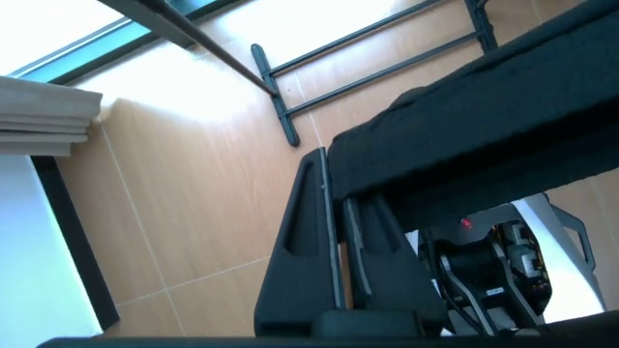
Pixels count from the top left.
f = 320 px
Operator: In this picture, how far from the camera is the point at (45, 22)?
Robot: Maybe 106.3 cm.
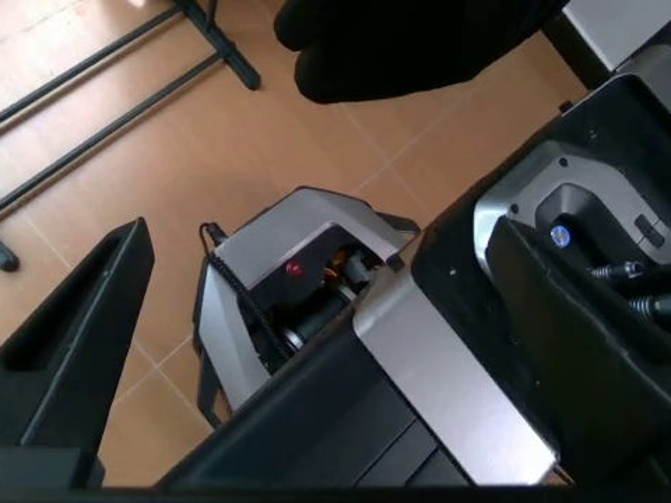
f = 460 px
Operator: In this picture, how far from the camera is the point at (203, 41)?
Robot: Maybe 117.0 cm.
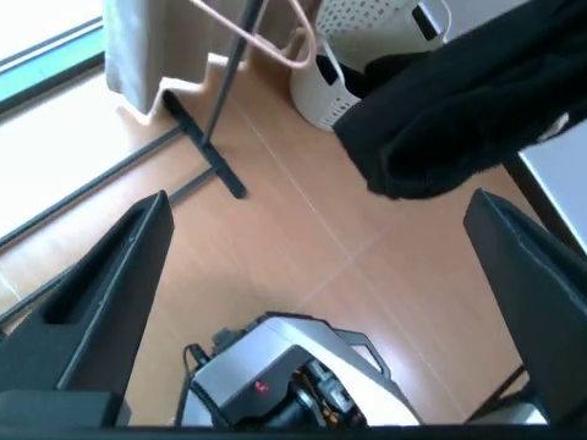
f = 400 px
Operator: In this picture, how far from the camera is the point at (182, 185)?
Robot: Maybe 120.5 cm.
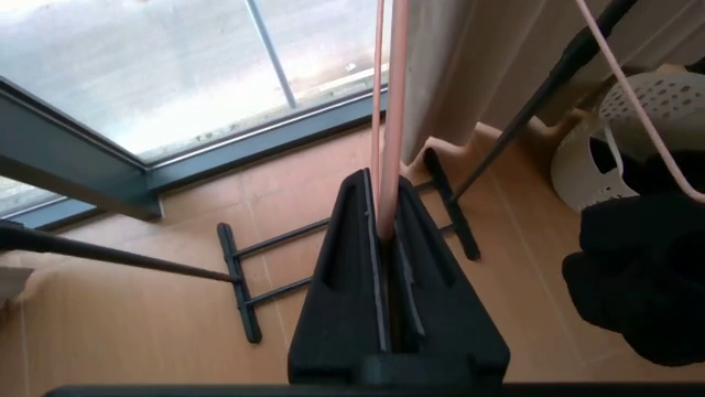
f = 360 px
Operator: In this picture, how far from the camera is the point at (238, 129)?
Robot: Maybe 124.3 cm.
